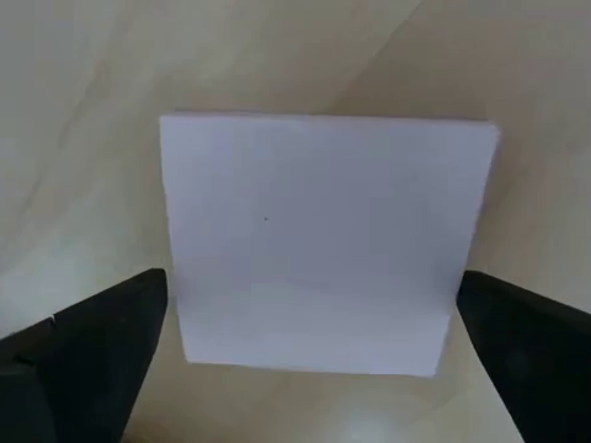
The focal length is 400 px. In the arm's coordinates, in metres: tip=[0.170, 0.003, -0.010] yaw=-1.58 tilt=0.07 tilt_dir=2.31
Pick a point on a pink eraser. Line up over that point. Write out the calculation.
Pink eraser: at (320, 240)
Spot straight below the gripper: (311, 295)
Offset right in the image ≈ 0.002 m
Offset up in the image ≈ 0.017 m
Image right, in the arm's axes = (cos(yaw), sin(yaw)) = (cos(-1.58), sin(-1.58)) = (-0.009, -1.000)
Image up, in the arm's axes = (-sin(yaw), cos(yaw)) = (1.000, -0.009)
Move = offset right × image right + offset up × image up = 0.002 × (-0.009, -1.000) + 0.017 × (1.000, -0.009) = (0.017, -0.002) m
Goal = tip + move = (0.170, 0.003) + (0.017, -0.002) = (0.187, 0.001) m
Distance to move = √(0.017² + (-0.002)²) = 0.017 m
Already lined up (within 0.02 m)? 0.017 < 0.02, so yes
